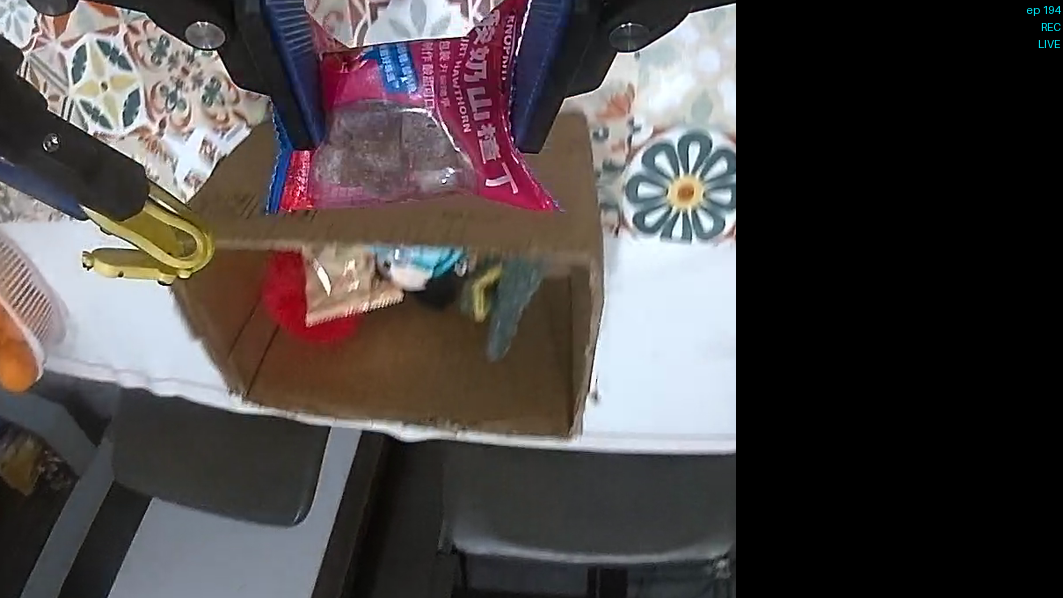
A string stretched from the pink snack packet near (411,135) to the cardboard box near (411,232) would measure 0.124 m.
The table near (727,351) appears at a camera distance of 0.411 m.
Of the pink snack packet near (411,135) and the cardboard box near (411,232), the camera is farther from the cardboard box.
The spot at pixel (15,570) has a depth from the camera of 2.060 m.
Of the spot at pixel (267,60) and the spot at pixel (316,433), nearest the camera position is the spot at pixel (267,60).
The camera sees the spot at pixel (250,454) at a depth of 0.699 m.
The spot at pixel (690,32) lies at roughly 0.254 m from the camera.
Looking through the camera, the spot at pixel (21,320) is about 0.576 m away.
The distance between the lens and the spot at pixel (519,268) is 0.312 m.
